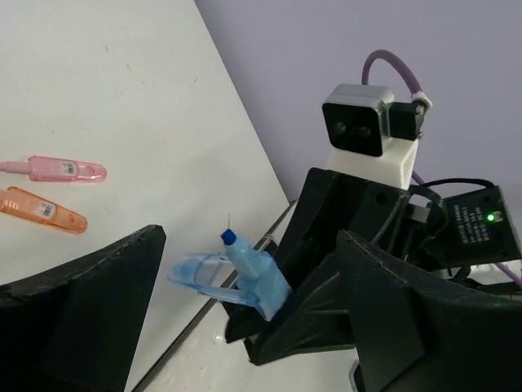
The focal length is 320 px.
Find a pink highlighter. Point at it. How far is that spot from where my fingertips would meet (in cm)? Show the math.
Where the fingertips would meet: at (248, 234), depth ≈ 14.9 cm
Pink highlighter: at (41, 167), depth ≈ 34.0 cm
Forward = object depth − fingertip depth = 34.0 − 14.9 = 19.1 cm
Right of the fingertips ≈ -23.0 cm
Down from the fingertips ≈ -5.0 cm
Total distance = √(forward² + right² + down²) = √(19.1² + (-23.0)² + (-5.0)²) = 30.3 cm
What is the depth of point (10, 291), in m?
0.073
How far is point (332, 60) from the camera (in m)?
0.646
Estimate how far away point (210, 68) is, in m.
0.663
